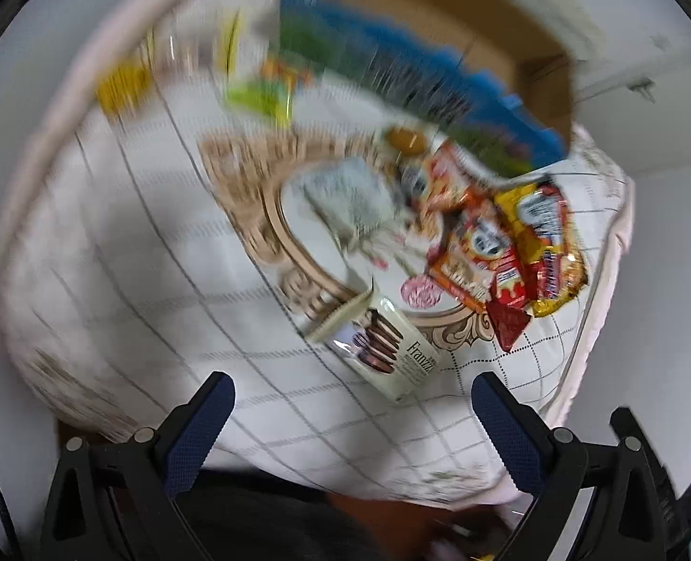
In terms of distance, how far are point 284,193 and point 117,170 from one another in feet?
0.423

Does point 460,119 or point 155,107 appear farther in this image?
point 460,119

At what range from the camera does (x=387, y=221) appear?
22.2cm

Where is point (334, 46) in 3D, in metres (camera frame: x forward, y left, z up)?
(0.207, 0.012, 0.220)

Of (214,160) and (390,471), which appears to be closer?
(214,160)

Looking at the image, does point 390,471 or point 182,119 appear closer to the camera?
point 182,119

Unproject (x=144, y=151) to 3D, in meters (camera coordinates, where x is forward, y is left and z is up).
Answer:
(0.156, 0.144, 0.093)

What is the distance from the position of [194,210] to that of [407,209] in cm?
16.2

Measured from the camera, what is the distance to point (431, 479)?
0.230 meters

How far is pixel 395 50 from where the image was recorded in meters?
0.188

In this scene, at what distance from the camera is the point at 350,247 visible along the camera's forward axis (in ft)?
0.672

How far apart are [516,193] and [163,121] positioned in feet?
1.121

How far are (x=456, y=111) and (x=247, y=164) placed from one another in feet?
0.656

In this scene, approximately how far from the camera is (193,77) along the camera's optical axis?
171 mm

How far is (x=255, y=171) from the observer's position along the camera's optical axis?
0.610 ft

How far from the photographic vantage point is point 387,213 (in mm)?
223

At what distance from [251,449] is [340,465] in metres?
0.073

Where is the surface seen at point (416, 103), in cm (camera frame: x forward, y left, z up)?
(24.6, -7.0, 17.8)

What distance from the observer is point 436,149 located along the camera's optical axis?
0.249 metres

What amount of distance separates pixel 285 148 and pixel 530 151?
0.235m

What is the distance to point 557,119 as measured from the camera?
0.266m

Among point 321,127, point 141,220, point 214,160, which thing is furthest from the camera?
point 321,127

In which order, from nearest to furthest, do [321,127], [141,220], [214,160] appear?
[141,220]
[214,160]
[321,127]
